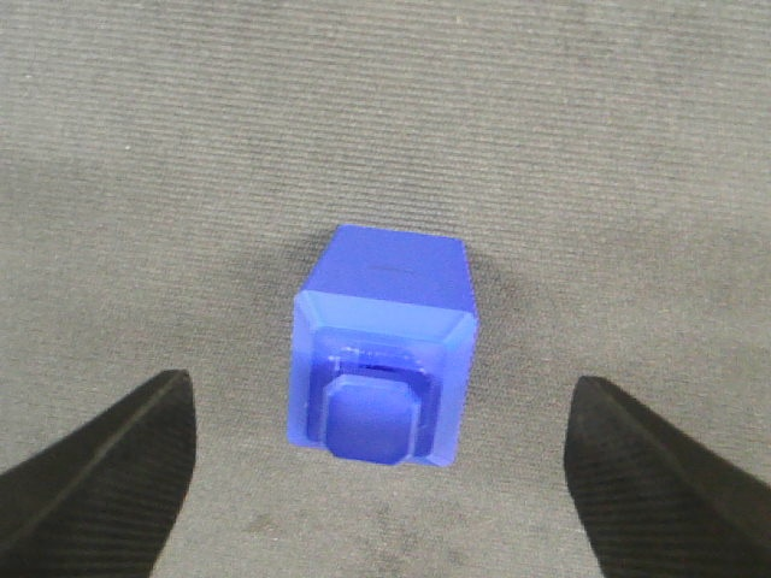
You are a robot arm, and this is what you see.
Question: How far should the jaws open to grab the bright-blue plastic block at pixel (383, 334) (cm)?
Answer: A grasp on the bright-blue plastic block at pixel (383, 334) requires a jaw opening of about 4.5 centimetres.

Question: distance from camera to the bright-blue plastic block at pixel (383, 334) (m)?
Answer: The z-distance from the camera to the bright-blue plastic block at pixel (383, 334) is 0.143 metres.

